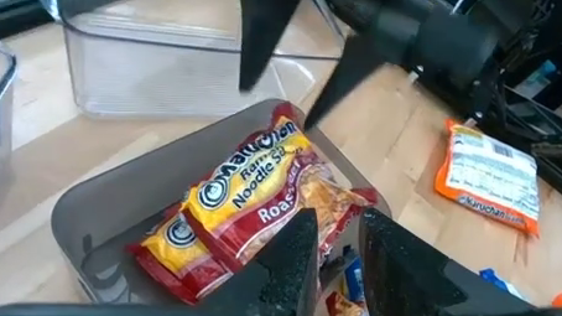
**Question:** What distance is the surface at 255,184 from the camera at?
**Answer:** Its depth is about 27 centimeters.

**Question:** For my depth test, please say which of the surface at 161,187 and the surface at 373,3 is the farther object.
**Answer:** The farther one is the surface at 161,187.

**Question:** In this image, which is closer: the surface at 452,41 or the surface at 474,188?
**Answer:** That's the surface at 452,41.

